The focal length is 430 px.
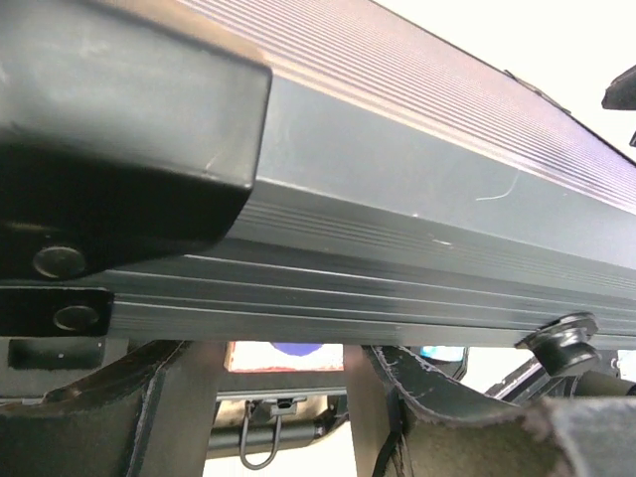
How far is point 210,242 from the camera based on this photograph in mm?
61

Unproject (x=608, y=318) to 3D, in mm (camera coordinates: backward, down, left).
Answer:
(-128, 24, -86)

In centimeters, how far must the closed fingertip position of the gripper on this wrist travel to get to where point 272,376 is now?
12.0

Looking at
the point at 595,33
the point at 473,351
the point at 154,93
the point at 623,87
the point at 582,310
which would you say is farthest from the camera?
the point at 595,33

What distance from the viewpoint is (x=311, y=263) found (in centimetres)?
7.2

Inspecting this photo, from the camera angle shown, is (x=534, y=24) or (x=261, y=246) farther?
(x=534, y=24)

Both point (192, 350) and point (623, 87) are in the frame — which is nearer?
point (192, 350)

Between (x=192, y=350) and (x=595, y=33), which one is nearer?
(x=192, y=350)

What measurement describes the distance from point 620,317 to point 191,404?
126 millimetres

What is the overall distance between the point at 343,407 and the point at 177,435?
9.74 inches

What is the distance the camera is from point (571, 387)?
504 mm

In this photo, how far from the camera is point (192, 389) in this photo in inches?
3.78

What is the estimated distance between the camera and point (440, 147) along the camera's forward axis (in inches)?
3.04

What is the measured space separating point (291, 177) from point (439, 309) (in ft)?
0.18

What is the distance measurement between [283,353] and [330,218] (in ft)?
0.66

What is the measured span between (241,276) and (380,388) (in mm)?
33

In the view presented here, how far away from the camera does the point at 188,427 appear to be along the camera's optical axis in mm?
93

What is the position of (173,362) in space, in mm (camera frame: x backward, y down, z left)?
(-89, 26, 31)

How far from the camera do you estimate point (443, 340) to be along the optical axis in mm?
110

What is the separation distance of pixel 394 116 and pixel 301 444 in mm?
292

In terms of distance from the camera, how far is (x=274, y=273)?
72 millimetres

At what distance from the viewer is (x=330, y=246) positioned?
0.228 ft

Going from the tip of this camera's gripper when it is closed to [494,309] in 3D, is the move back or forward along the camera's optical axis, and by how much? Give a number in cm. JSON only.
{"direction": "back", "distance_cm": 4.5}

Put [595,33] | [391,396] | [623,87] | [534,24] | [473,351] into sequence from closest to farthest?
[391,396] < [623,87] < [473,351] < [534,24] < [595,33]

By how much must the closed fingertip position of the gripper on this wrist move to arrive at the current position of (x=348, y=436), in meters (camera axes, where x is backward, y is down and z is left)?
(-0.208, 0.140, -0.037)

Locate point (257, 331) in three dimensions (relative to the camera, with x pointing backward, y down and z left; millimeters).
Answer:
(-86, 19, 12)

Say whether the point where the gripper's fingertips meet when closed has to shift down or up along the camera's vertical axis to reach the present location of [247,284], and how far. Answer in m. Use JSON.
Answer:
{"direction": "up", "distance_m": 0.018}
